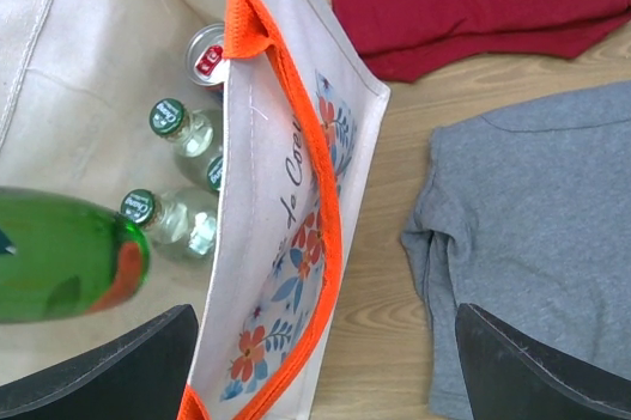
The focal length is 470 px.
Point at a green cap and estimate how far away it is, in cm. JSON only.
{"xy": [167, 115], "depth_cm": 32.0}
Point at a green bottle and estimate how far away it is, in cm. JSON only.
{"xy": [40, 255], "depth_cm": 21.2}
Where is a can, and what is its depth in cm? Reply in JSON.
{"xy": [207, 67], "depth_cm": 36.1}
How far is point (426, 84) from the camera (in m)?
0.456
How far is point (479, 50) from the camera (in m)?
0.440
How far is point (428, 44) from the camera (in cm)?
45.5
